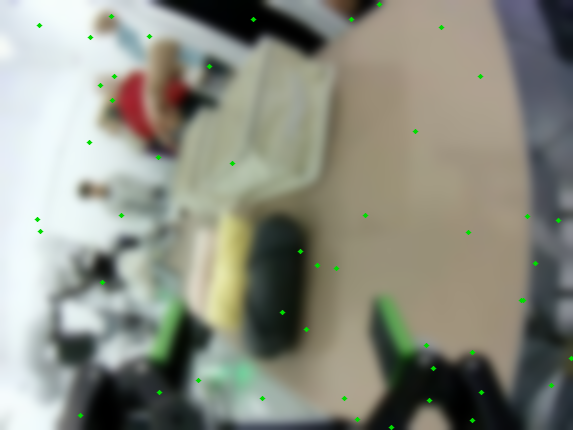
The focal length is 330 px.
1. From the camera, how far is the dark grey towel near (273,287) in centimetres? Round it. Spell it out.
Forty-five centimetres
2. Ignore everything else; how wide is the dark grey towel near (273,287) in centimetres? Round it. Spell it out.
Eight centimetres
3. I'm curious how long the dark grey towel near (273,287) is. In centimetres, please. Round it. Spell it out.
Twenty-two centimetres
